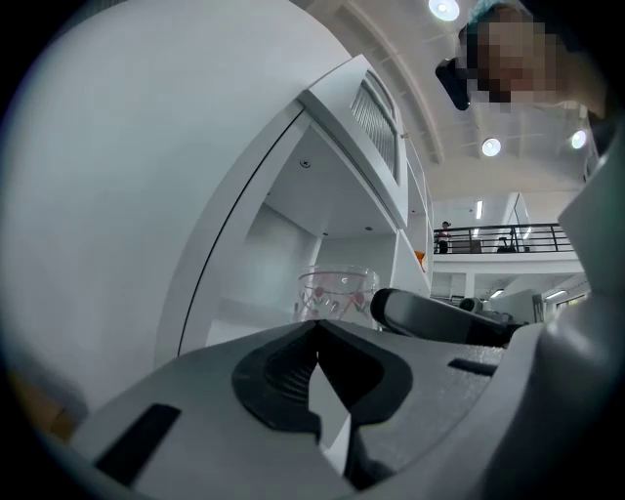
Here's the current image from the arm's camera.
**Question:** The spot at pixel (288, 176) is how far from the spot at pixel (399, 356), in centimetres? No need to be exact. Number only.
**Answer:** 25

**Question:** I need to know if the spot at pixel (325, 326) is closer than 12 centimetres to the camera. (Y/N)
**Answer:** Y

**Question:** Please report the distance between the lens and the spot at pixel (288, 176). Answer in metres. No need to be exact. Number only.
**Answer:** 0.22

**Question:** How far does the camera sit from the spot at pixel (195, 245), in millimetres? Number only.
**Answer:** 75

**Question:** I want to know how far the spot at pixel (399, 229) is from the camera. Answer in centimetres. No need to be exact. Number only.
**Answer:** 29

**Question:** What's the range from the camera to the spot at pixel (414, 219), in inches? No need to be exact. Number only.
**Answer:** 26

